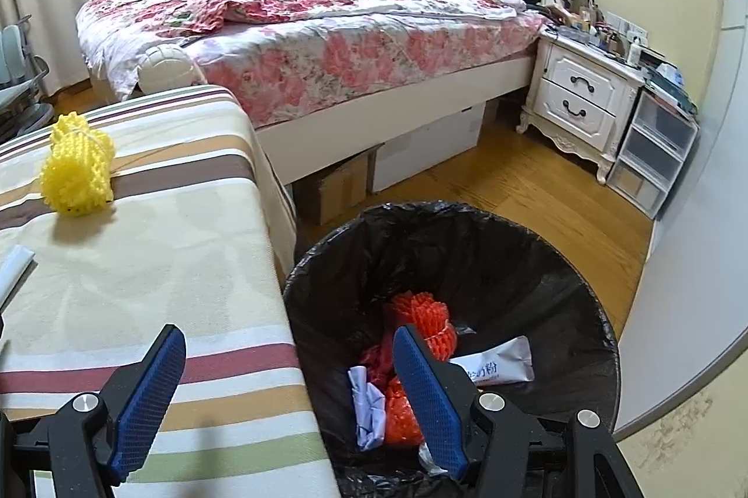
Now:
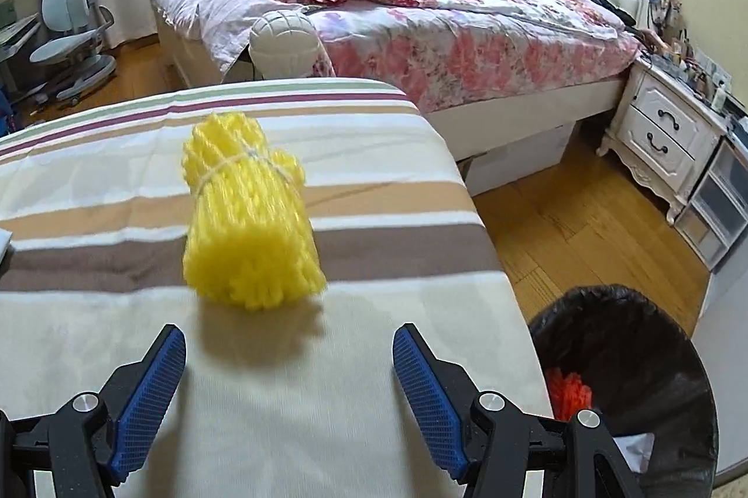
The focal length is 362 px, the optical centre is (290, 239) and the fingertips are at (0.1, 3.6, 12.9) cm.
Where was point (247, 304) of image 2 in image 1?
[69, 206]
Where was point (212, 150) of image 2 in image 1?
[59, 133]
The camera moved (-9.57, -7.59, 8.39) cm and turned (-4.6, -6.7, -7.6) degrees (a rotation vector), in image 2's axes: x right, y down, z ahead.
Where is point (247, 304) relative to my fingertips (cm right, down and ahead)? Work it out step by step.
Match in image 1: (69, 206)
Lens distortion: too large to triangulate
Estimated depth ≈ 12.3 cm
Right of the camera = (x − centre x) × depth ÷ focal length = (247 − 290) × 12.3 ÷ 362 = -1.5 cm
Down from the camera = (y − centre y) × depth ÷ focal length = (304 − 239) × 12.3 ÷ 362 = 2.2 cm
From the fingertips = (right, down, depth) − fingertips = (-1.5, 2.2, 12.3) − (0.1, 3.6, 12.9) = (-1.6, -1.4, -0.6) cm
Would closing now pinch that exact spot? maybe
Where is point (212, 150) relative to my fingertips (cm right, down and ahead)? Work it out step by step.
Match in image 1: (59, 133)
Lens distortion: too large to triangulate
Estimated depth ≈ 13.0 cm
Right of the camera = (x − centre x) × depth ÷ focal length = (212 − 290) × 13.0 ÷ 362 = -2.8 cm
Down from the camera = (y − centre y) × depth ÷ focal length = (150 − 239) × 13.0 ÷ 362 = -3.2 cm
From the fingertips = (right, down, depth) − fingertips = (-2.8, -3.2, 13.0) − (0.1, 3.6, 12.9) = (-2.9, -6.8, 0.1) cm
Would closing now pinch that exact spot? no
